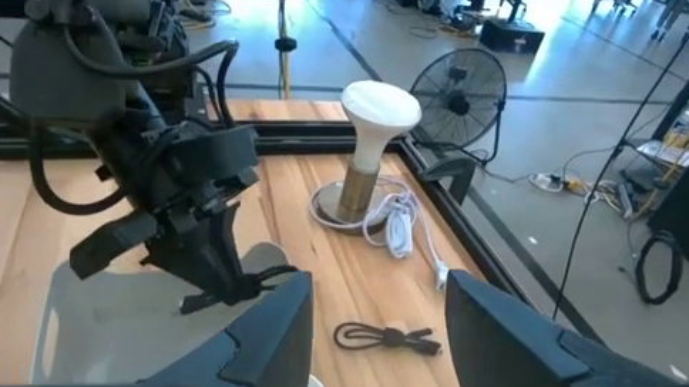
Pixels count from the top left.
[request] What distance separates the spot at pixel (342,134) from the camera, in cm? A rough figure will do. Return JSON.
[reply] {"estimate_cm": 77}
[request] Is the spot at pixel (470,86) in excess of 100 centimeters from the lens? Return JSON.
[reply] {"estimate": true}
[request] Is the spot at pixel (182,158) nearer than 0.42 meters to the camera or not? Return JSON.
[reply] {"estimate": true}
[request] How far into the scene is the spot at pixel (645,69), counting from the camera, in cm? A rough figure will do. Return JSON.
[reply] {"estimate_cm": 472}
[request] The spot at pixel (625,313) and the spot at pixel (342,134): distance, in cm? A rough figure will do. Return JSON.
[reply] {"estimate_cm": 165}
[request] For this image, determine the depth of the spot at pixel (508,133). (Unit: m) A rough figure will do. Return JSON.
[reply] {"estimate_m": 2.99}
